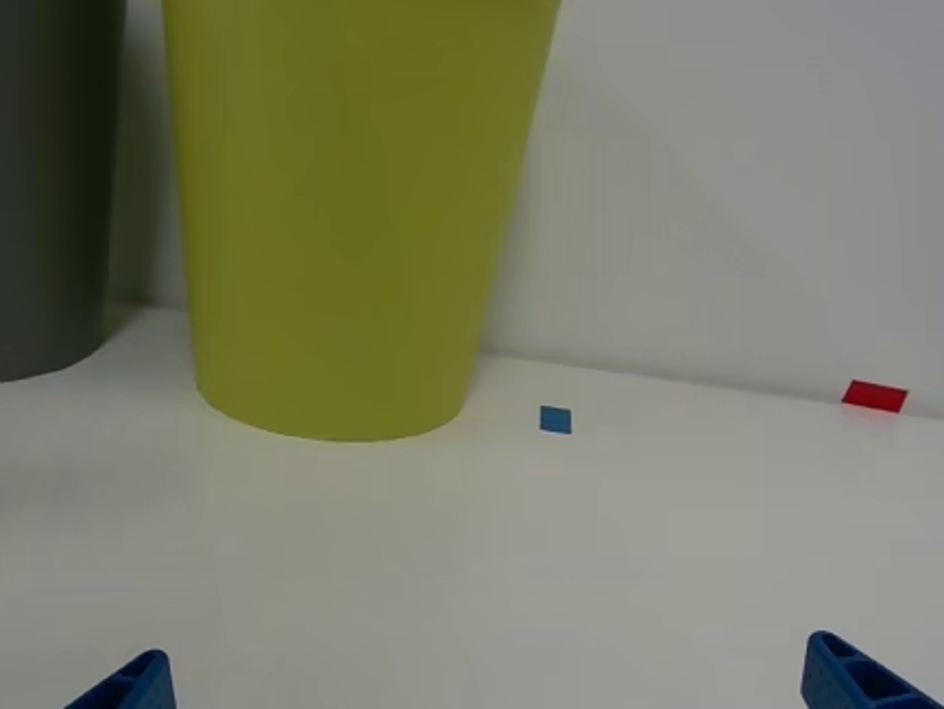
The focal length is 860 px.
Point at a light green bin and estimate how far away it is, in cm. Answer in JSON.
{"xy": [345, 190], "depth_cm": 38.3}
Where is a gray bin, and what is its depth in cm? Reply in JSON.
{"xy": [40, 131], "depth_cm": 41.0}
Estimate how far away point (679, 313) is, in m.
0.599
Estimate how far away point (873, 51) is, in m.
0.522
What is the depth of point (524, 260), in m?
0.582
